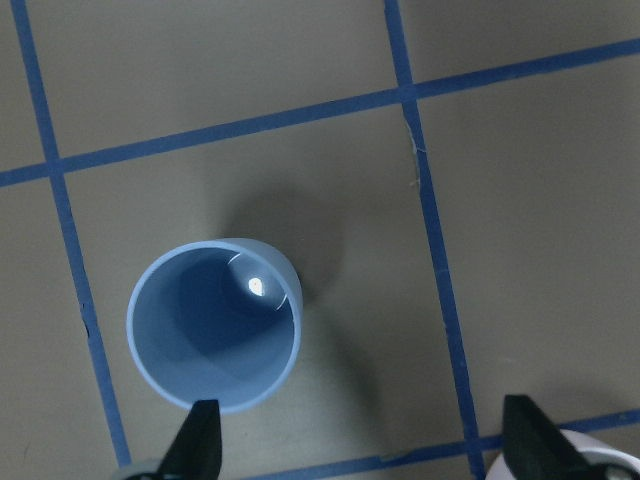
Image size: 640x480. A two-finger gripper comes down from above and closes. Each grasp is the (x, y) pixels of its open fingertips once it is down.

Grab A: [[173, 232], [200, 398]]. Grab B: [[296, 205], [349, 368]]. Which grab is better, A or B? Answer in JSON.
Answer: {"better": "A", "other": "slips"}

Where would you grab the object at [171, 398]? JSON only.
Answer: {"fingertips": [[175, 234], [217, 397]]}

